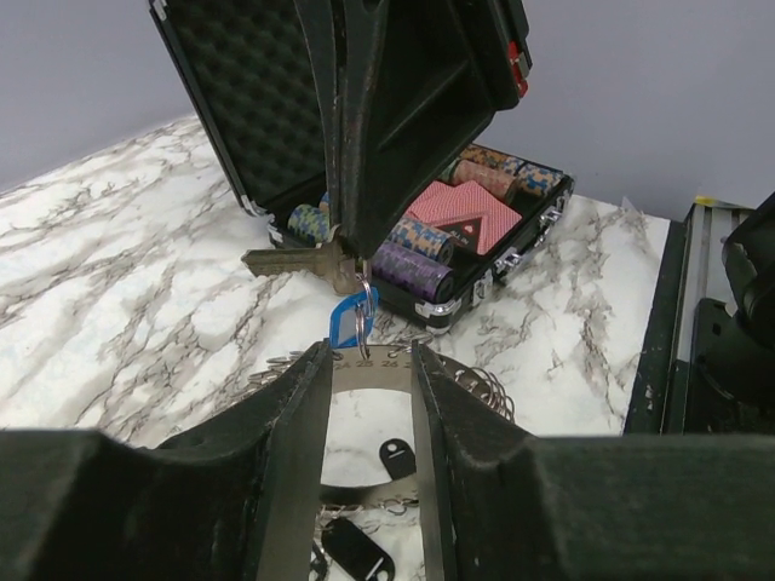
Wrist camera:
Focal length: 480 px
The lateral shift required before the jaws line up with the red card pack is 84 mm to the right.
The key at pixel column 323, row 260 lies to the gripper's left.
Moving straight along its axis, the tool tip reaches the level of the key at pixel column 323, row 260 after 31 mm.
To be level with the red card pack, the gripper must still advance 309 mm.
